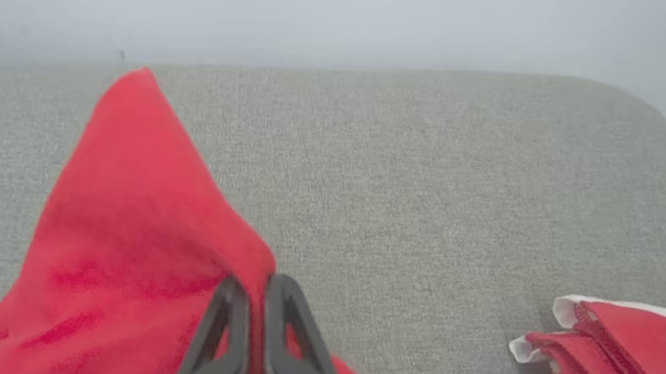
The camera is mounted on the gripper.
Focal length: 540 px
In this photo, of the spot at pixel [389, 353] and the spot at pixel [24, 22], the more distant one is the spot at pixel [24, 22].
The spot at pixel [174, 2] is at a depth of 48.4 centimeters.
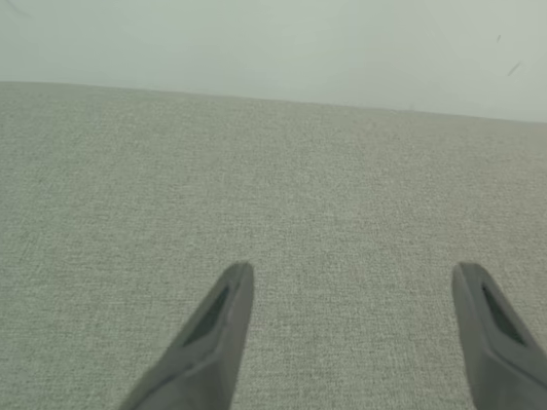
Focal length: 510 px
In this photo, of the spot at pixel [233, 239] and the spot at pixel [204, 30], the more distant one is the spot at pixel [204, 30].
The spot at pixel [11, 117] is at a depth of 38.4 centimeters.
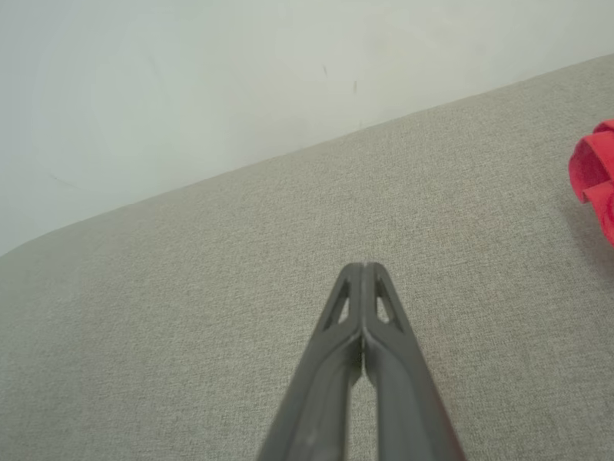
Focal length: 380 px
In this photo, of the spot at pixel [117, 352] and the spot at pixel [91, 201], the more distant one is the spot at pixel [91, 201].
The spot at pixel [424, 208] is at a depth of 25.3 centimeters.
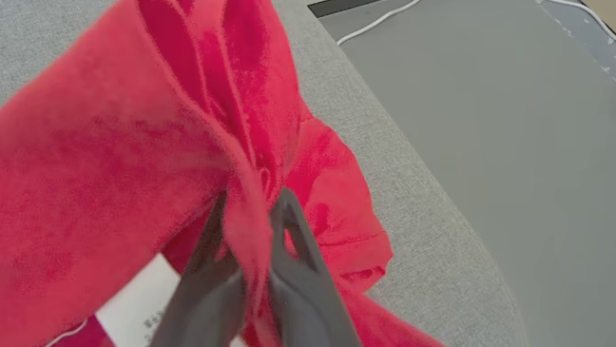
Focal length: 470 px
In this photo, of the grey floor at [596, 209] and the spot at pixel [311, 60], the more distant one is the grey floor at [596, 209].
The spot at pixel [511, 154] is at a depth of 70.3 centimeters.
